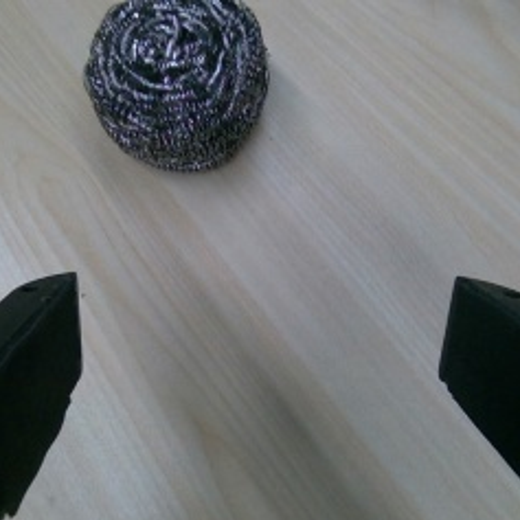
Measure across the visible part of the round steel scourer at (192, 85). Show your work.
Actual size ≈ 5.8 cm
Endpoints: (86, 85), (266, 85)
Apparent size = 266 - 86 = 180 px
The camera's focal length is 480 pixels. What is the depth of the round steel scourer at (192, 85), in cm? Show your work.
Depth = focal length * actual size / apparent size = 480 * 5.8 / 180 = 15.5 cm
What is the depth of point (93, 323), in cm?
16.5
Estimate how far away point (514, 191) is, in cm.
17.3
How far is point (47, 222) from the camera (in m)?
0.175
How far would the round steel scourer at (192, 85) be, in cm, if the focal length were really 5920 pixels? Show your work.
Depth = focal length * actual size / apparent size = 5920 * 5.8 / 180 = 190.8 cm
